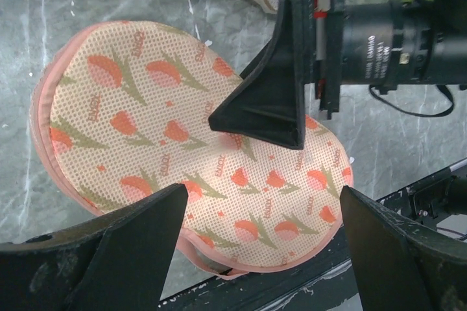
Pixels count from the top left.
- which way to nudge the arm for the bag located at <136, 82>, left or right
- Left
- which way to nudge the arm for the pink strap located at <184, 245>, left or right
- Left
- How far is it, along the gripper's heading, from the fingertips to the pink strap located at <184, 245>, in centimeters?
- 3 centimeters
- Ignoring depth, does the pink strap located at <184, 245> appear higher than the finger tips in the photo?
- No
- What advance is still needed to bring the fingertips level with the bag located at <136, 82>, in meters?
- 0.12 meters
